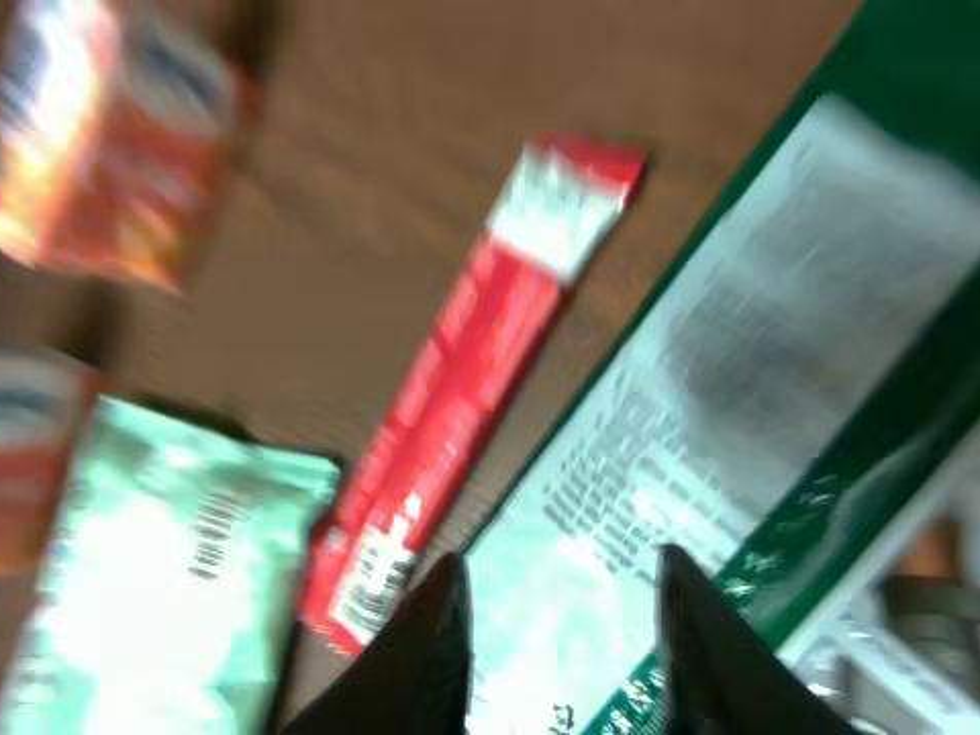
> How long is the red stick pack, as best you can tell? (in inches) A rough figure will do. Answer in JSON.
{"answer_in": 6}
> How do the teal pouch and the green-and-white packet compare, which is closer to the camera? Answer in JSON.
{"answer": "green-and-white packet"}
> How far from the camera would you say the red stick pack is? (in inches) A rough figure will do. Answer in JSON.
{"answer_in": 7}
